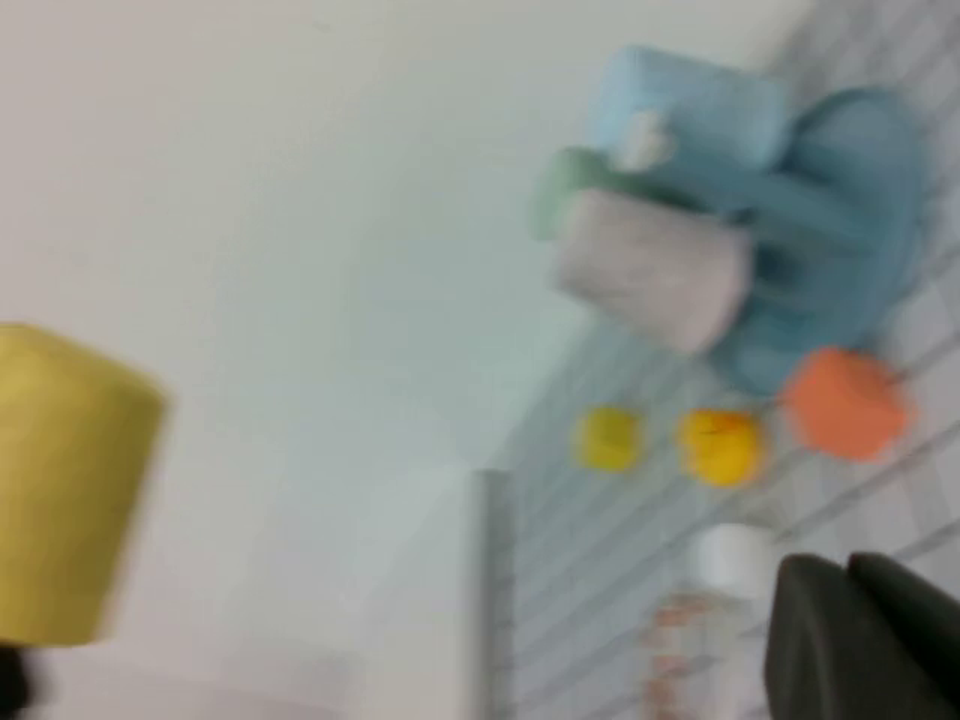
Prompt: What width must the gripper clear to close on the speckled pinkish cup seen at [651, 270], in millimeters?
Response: Somewhere near 59 millimeters.

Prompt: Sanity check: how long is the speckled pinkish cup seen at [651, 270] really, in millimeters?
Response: 94 millimeters, roughly.

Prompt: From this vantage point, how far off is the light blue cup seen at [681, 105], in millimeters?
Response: Estimated at 410 millimeters.

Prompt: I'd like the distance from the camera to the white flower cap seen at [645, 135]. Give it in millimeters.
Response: Looks like 400 millimeters.

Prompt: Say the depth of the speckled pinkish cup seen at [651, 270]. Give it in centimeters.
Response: Close to 43.2 centimeters.

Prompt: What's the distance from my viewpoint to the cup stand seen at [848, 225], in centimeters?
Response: 40.8 centimeters or so.

